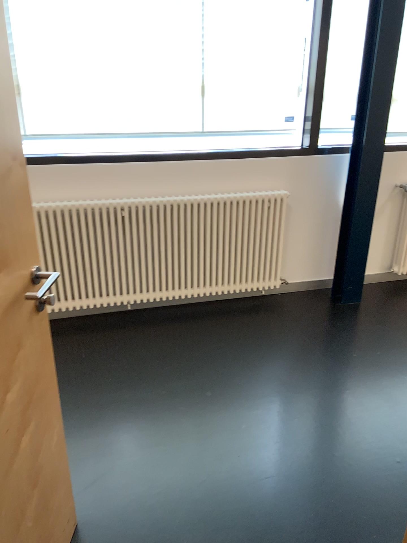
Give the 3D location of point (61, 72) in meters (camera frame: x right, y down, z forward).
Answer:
(-0.87, -1.19, 2.79)

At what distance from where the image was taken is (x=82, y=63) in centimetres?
279

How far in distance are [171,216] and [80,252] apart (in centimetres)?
65

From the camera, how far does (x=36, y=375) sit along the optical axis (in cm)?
132

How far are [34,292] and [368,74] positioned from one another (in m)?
2.54

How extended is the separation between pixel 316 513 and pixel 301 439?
39 centimetres

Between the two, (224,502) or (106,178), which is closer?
(224,502)

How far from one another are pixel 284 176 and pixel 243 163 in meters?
0.33

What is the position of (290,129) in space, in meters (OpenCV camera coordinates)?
(0.62, -0.97, 3.21)

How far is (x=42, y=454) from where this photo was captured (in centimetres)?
138

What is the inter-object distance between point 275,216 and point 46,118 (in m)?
1.66

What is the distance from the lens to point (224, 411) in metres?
2.29

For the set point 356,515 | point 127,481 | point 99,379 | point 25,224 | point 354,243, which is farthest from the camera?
point 354,243

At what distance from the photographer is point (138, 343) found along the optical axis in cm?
288

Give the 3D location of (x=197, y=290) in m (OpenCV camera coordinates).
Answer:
(-0.04, 0.18, 3.30)

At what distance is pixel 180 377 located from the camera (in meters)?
2.55

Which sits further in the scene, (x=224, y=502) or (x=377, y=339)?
(x=377, y=339)

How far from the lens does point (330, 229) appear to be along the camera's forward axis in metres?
3.50

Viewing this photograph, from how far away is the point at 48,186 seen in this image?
113 inches

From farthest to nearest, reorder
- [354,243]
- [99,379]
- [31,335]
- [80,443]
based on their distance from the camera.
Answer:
[354,243], [99,379], [80,443], [31,335]

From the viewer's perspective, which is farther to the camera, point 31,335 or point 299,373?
point 299,373

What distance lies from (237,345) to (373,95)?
1.80m

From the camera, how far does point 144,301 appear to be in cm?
323
